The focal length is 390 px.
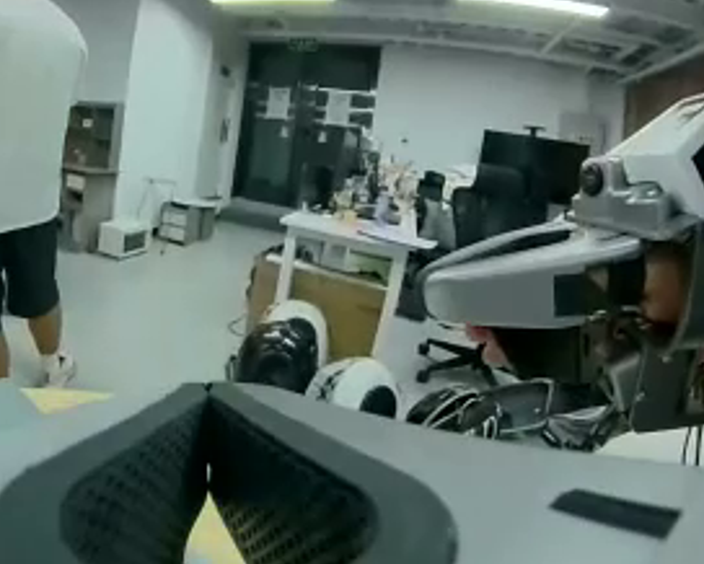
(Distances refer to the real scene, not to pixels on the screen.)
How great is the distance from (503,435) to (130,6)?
406.7 centimetres

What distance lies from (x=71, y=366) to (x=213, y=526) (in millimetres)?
1476

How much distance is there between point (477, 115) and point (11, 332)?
205.40 inches

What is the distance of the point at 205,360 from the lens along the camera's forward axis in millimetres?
2042

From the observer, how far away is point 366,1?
146.43 inches

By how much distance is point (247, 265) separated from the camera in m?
3.691

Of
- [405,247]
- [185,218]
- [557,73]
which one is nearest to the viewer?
[405,247]

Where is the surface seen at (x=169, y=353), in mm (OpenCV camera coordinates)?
(-950, 423, 1981)

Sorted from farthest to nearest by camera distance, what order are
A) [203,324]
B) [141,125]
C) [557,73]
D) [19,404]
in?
[557,73]
[141,125]
[203,324]
[19,404]

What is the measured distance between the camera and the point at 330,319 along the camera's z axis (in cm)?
209.2

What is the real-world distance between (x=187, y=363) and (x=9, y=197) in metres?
1.392

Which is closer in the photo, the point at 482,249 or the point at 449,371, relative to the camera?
the point at 482,249

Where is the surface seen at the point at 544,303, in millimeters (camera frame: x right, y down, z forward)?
(85, 12, 181)

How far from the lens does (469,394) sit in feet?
4.661

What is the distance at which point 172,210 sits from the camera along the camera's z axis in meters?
3.648

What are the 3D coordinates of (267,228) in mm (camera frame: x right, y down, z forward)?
(-1127, -715, 5298)

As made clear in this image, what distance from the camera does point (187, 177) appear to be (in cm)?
406.5

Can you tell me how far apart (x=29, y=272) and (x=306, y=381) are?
1.107 metres

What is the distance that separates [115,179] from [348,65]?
3.418 metres

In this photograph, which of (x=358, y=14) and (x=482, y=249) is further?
(x=358, y=14)

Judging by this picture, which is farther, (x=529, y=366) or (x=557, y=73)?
(x=557, y=73)

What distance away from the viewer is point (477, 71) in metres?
4.608

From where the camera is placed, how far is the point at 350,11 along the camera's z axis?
12.340 ft
